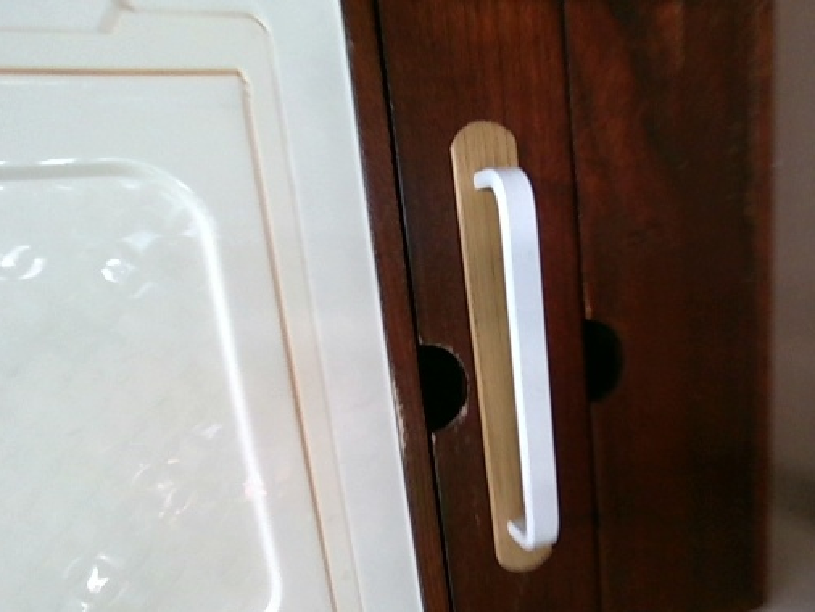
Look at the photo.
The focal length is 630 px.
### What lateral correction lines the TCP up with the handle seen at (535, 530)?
3.5 centimetres right

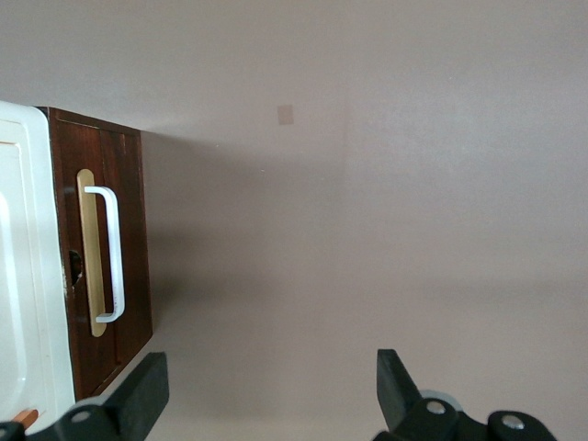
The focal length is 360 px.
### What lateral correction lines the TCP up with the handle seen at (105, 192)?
21.5 centimetres left

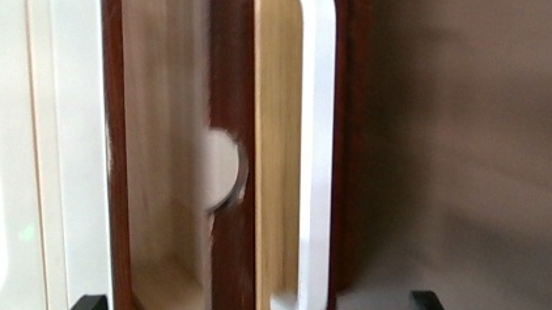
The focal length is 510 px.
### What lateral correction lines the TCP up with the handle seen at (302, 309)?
1.7 centimetres right

